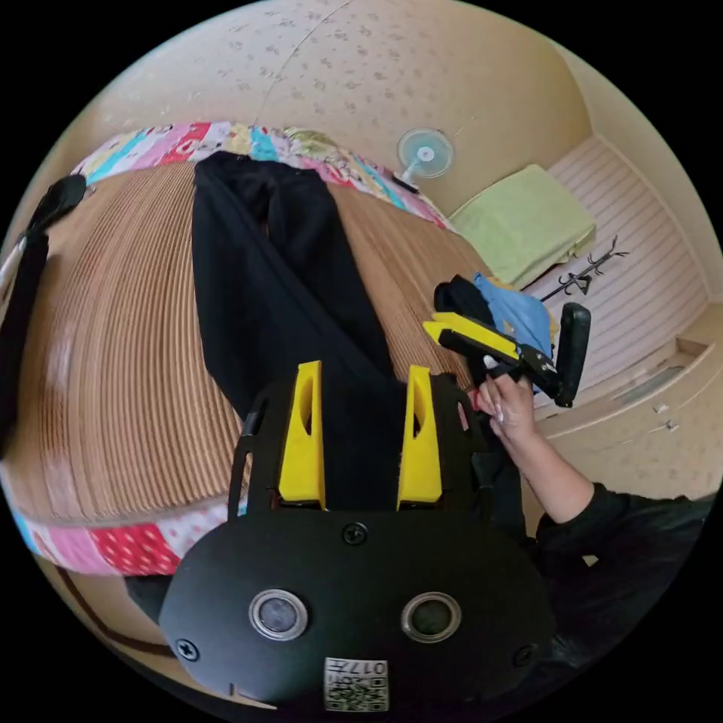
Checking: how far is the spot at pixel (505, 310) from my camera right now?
52.3 cm
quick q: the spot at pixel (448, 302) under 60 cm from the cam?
yes
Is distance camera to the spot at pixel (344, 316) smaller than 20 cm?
no
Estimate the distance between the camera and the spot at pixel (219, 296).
22.6 cm
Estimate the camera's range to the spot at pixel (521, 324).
51.9 cm
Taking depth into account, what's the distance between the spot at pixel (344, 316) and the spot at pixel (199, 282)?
22.8 cm
